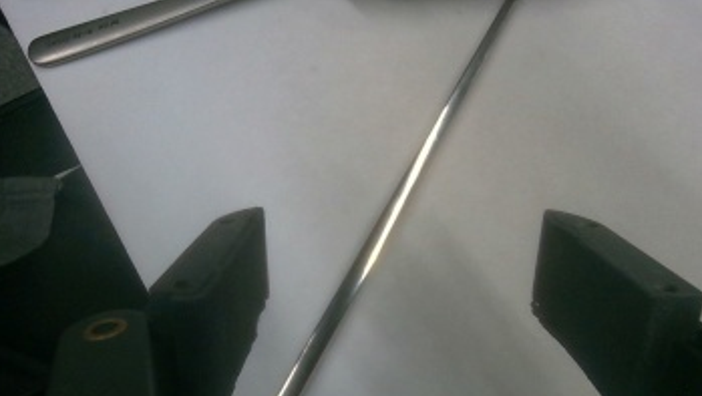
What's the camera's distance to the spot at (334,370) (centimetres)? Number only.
13.1
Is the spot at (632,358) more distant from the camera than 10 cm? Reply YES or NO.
NO
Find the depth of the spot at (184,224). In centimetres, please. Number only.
14.8
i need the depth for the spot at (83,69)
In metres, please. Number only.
0.169
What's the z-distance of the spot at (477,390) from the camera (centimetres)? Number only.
12.6
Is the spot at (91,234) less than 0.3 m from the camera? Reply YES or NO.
YES
